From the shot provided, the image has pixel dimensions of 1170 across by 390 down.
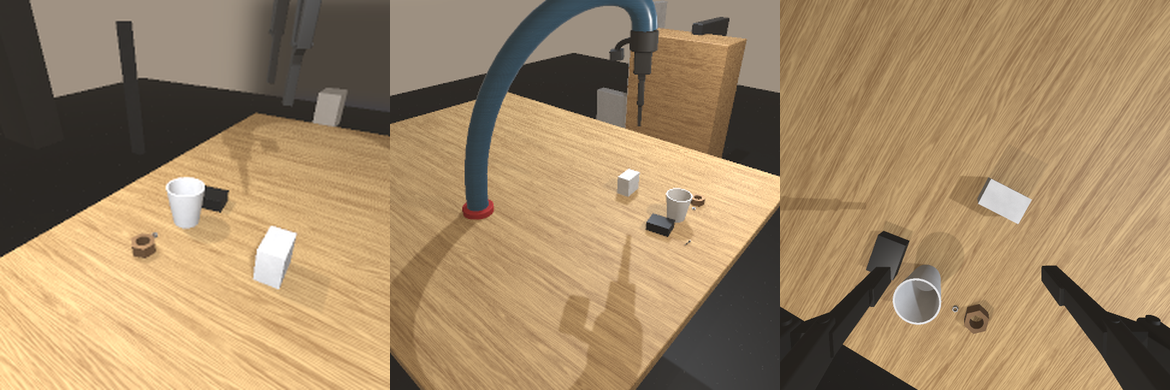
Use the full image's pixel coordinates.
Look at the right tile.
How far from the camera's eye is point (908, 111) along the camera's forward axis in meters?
0.398

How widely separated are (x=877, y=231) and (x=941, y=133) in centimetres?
20.2

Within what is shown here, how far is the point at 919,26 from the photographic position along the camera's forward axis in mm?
384

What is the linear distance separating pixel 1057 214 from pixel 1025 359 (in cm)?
27.0

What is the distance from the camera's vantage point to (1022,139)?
40.7cm

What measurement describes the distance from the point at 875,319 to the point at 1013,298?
25.3cm

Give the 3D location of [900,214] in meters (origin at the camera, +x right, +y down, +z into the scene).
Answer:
(-0.129, 0.033, 0.418)

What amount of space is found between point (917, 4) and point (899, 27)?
46 millimetres

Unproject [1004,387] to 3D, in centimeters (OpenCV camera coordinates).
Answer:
(5.4, 35.3, 45.7)

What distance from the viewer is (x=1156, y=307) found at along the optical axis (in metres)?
0.443

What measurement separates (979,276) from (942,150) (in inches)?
8.91

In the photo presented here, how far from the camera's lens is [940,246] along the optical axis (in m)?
0.425

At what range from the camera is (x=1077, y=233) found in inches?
16.77

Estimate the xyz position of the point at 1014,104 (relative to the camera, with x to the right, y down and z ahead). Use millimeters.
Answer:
(63, -145, 400)

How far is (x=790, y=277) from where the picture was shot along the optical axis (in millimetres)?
428

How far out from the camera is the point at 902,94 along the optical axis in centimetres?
39.5

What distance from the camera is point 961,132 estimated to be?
0.404m
